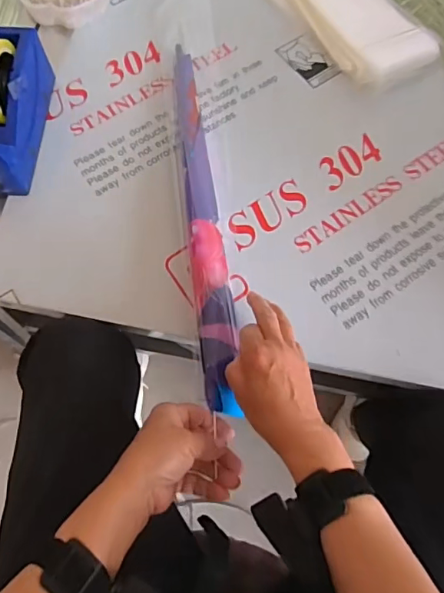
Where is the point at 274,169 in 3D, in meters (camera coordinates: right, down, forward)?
(0.069, -0.168, 0.645)

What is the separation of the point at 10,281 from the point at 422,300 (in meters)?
0.488

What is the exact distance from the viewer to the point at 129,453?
432 mm

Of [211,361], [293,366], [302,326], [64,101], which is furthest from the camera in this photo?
[64,101]

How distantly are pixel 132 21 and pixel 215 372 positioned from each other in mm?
548

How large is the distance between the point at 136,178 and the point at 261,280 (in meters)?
0.211

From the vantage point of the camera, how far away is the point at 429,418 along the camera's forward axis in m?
0.516

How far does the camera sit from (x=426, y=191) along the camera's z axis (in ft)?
2.114

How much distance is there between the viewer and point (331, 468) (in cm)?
42.3

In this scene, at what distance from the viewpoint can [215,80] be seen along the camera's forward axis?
0.684 meters

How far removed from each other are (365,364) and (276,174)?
257mm

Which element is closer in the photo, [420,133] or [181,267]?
[181,267]

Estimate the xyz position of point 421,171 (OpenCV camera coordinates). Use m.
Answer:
(0.257, -0.164, 0.652)

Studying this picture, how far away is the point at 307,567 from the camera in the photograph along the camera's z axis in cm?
42.1

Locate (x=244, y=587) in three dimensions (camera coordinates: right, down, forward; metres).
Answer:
(0.019, 0.273, 0.507)

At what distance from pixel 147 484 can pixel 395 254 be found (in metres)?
0.390

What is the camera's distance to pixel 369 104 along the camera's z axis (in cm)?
67.0

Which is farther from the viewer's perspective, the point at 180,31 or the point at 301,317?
the point at 180,31

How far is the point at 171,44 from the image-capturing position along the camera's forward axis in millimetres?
700

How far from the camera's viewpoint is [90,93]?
668 millimetres

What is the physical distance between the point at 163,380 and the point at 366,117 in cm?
58.1

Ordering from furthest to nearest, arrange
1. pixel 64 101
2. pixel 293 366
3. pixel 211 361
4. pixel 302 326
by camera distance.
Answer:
pixel 64 101, pixel 302 326, pixel 211 361, pixel 293 366

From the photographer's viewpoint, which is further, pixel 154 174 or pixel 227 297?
pixel 154 174
